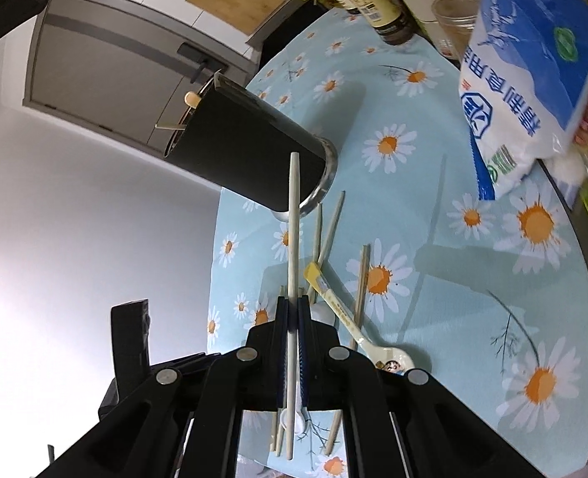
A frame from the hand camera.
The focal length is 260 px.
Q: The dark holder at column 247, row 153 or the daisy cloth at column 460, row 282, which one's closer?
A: daisy cloth
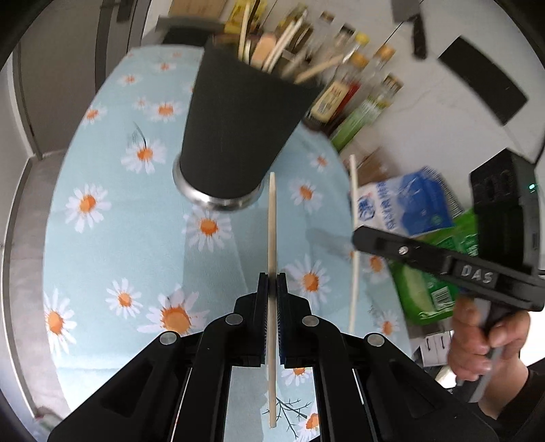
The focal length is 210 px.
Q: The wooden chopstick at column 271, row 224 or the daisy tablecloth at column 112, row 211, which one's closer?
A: wooden chopstick
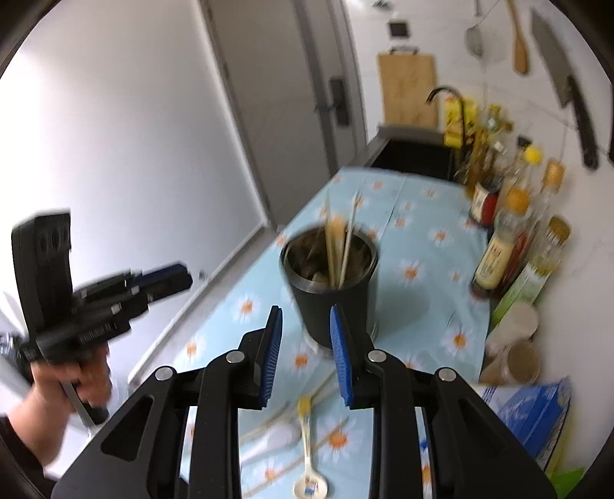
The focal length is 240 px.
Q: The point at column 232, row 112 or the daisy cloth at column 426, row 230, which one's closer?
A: daisy cloth at column 426, row 230
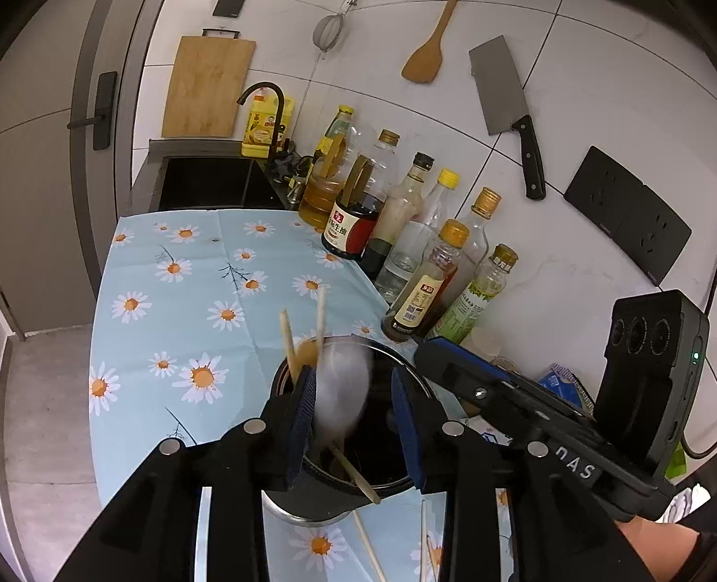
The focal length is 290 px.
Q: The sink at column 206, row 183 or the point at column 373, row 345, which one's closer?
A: point at column 373, row 345
